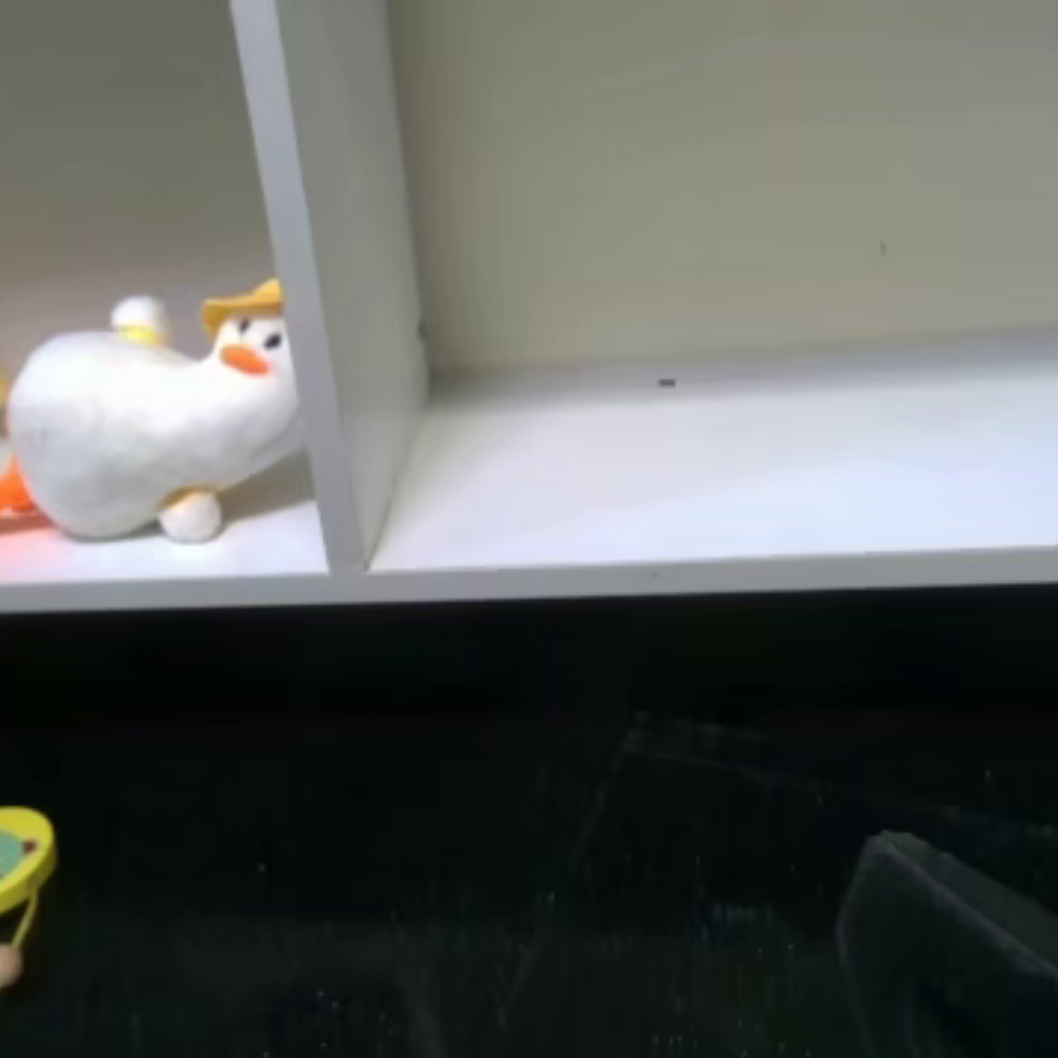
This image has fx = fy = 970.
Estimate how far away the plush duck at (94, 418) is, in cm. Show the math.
Actual span ≈ 7.6 cm
Edge pixels: (84, 334), (108, 537)
Span in the image = √((108 − 84)² + (537 − 334)²) = 204 px
Distance = focal length × actual span ÷ span in the image = 970 × 7.6 ÷ 204 = 36.1 cm
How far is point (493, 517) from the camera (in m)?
0.351
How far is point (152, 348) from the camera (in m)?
0.368
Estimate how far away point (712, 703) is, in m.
0.374
